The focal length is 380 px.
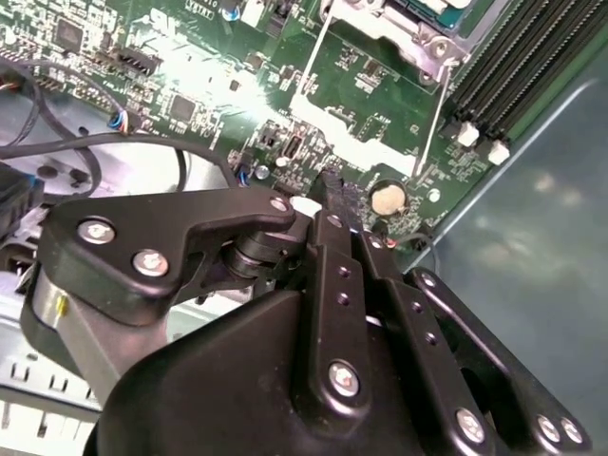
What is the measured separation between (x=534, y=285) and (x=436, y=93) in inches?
4.07

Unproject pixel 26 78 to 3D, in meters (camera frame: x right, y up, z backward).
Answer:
(-0.132, 0.071, -0.178)

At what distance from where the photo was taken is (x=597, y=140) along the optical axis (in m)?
0.160

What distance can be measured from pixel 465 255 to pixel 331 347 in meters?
0.162

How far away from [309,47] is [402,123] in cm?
6.1

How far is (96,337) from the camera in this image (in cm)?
6.5

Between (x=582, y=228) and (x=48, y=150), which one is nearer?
(x=582, y=228)

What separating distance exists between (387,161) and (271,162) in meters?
0.065

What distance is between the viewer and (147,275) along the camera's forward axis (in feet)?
0.223

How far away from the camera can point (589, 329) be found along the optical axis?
0.548 feet

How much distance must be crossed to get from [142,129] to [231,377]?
17.6 centimetres

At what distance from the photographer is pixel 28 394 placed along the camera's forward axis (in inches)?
7.77

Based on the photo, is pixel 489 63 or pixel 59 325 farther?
pixel 489 63

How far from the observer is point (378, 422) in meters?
0.067

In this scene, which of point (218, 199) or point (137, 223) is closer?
point (137, 223)

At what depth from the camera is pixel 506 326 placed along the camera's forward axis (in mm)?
184

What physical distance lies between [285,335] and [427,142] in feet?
0.525

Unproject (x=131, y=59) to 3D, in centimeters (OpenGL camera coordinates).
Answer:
(-8.0, 7.8, -17.5)

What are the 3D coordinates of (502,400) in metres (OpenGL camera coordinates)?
(0.047, -0.041, -0.088)

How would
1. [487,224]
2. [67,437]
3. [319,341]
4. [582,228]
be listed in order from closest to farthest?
[319,341] → [582,228] → [487,224] → [67,437]

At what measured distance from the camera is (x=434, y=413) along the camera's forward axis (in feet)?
0.217

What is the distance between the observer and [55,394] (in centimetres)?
19.8

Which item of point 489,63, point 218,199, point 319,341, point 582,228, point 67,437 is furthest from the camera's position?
point 67,437
